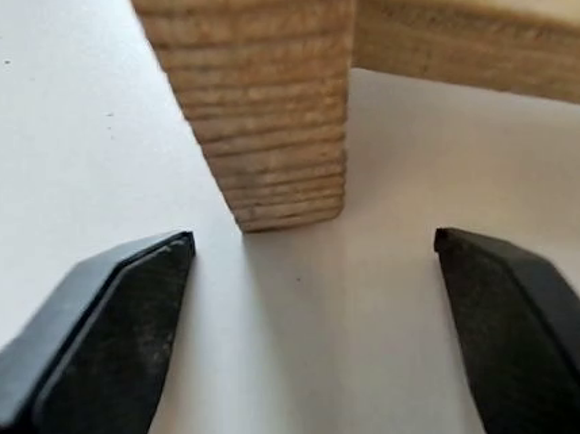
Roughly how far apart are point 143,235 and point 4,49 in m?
0.083

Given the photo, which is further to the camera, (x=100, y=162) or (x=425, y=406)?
(x=100, y=162)

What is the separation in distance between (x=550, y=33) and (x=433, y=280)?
0.198 ft

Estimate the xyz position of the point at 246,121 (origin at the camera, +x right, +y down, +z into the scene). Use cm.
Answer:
(-0.7, -1.6, 6.9)

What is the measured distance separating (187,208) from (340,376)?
0.186ft

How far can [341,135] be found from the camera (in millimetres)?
73

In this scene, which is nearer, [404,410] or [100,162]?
[404,410]

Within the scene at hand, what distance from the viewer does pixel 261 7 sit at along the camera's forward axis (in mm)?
51

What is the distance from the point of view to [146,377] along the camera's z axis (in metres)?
0.077

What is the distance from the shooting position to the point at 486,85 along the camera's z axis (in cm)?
9.6

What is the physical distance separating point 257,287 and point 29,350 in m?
0.049

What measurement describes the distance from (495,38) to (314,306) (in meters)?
0.073

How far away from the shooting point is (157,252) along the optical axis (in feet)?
0.272

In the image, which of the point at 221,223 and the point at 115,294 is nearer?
the point at 115,294

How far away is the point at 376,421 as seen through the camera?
3.33 inches

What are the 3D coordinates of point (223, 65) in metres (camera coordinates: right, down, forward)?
(-0.009, -0.021, 0.059)

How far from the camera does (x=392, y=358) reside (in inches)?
3.55

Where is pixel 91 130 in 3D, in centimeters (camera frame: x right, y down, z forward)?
(-5.6, -2.4, 12.2)

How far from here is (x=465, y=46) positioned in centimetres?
8.9

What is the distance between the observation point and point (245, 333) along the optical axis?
3.76 inches

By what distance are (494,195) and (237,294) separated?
0.231ft
